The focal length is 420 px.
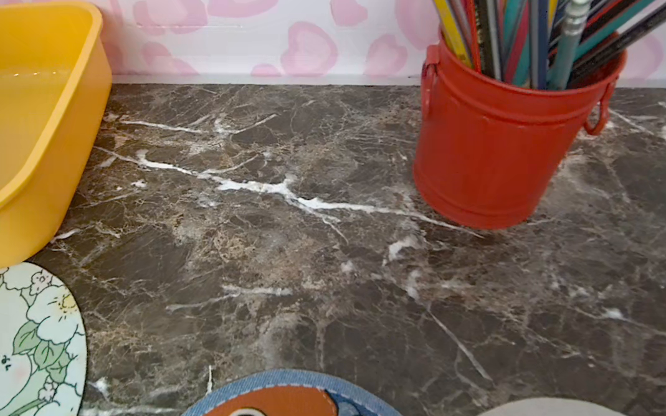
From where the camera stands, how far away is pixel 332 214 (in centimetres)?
31.6

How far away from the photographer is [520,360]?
0.866ft

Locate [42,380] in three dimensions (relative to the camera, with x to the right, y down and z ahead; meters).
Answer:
(-0.175, 0.096, 0.241)

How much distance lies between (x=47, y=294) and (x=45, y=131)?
10.3 centimetres

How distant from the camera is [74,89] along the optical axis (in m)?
0.284

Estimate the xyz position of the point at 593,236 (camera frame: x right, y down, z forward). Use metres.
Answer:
(0.176, 0.016, 0.313)

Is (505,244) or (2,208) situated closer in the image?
(2,208)

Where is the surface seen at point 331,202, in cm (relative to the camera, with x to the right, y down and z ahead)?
(-0.3, -0.5, 32.2)

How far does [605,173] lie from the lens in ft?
1.135

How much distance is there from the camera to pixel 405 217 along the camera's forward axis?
0.318 m

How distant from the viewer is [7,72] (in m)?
0.378

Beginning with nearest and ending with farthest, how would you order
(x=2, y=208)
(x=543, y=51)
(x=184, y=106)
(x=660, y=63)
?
1. (x=543, y=51)
2. (x=2, y=208)
3. (x=184, y=106)
4. (x=660, y=63)

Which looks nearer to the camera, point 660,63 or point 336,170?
point 336,170

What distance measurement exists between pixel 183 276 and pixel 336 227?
0.369 ft

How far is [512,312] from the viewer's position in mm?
280

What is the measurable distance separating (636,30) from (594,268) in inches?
5.60

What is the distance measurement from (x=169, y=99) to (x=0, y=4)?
202 mm

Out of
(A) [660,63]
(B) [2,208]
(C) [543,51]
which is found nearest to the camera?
(C) [543,51]

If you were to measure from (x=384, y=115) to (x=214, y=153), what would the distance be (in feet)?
0.505

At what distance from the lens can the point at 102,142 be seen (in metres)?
0.351

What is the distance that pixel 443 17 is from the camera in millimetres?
218

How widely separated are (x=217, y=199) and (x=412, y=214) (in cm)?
14.8

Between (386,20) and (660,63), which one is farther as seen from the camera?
(660,63)
